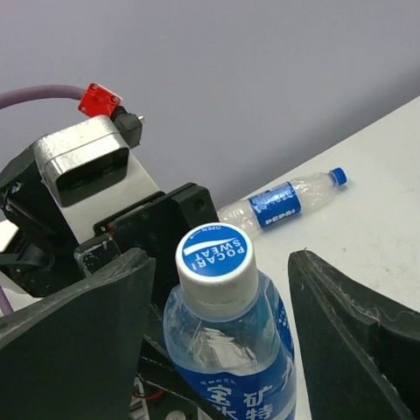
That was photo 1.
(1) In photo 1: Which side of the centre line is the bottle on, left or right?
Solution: Right.
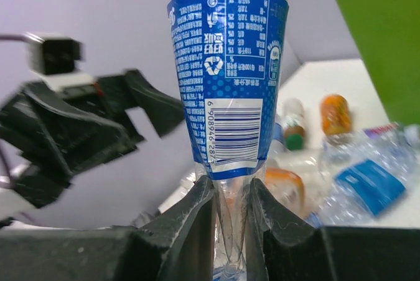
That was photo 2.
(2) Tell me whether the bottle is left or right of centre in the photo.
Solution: Right.
